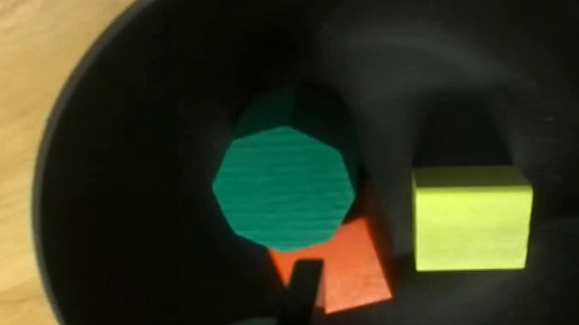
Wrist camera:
(1) If the robot shifts sideways to the camera's left, does it go toward or away from the yellow block @ x=471, y=229?
Solution: away from
(2) Which direction, right or left, must x grow across the image so that the red block @ x=360, y=273 gets a smaller x than the yellow block @ x=471, y=229?
Solution: right
